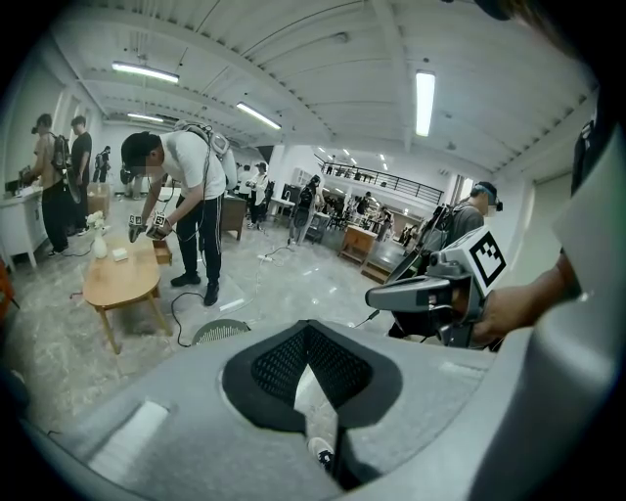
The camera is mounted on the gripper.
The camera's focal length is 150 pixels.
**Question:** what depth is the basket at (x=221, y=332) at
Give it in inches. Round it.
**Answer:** Maybe 30 in.

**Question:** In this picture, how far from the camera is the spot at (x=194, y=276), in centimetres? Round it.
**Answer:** About 124 cm from the camera.

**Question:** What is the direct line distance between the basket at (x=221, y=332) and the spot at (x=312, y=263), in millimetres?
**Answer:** That's roughly 1948 mm.

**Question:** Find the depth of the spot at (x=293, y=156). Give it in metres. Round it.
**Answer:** The camera is 4.42 m from the spot at (x=293, y=156).

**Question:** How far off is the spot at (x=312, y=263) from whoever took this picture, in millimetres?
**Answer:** It's roughly 2601 mm from the lens.

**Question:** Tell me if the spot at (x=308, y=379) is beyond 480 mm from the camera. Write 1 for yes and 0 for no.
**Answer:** 1

